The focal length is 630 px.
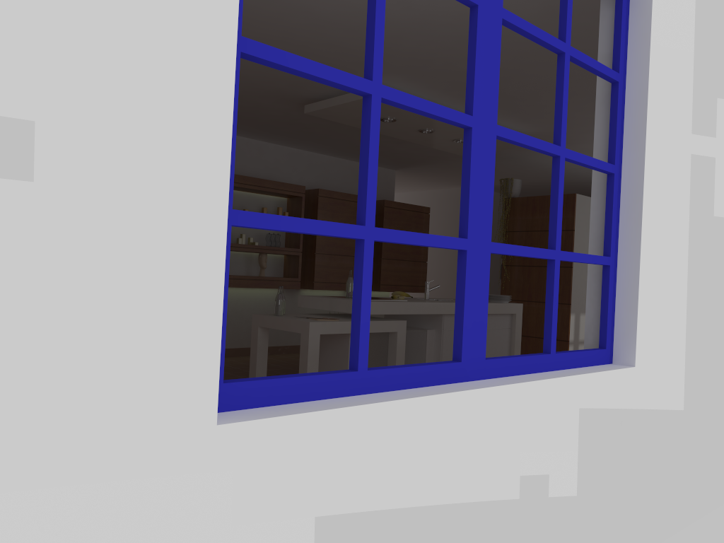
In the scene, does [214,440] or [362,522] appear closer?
[214,440]

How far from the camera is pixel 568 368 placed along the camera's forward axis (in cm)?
211

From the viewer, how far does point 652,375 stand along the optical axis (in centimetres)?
237

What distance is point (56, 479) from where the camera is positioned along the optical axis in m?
0.93

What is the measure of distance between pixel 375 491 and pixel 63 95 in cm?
99

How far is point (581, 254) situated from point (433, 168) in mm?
6509

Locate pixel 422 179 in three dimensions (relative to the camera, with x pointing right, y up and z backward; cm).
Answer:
(91, 139, -946)

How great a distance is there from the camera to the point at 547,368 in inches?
79.5

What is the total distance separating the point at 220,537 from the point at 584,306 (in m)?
6.46

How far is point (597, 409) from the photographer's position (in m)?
2.08

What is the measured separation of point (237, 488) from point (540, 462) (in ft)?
3.42

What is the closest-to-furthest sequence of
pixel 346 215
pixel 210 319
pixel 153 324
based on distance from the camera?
pixel 153 324
pixel 210 319
pixel 346 215

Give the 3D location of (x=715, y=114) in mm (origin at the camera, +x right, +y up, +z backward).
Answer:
(1550, 686, -2746)

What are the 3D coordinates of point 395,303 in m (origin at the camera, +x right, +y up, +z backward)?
(0.27, -0.26, -4.97)

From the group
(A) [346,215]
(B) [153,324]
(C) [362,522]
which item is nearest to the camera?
(B) [153,324]

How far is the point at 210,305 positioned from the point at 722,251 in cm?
260

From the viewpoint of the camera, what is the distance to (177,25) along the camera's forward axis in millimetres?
1040

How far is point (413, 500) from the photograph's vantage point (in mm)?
1471

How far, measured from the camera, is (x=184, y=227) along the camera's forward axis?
1059 millimetres

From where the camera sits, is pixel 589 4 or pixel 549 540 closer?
pixel 549 540

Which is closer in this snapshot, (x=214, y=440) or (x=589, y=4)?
(x=214, y=440)

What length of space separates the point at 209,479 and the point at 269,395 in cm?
23

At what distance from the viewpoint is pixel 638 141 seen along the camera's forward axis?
229 centimetres
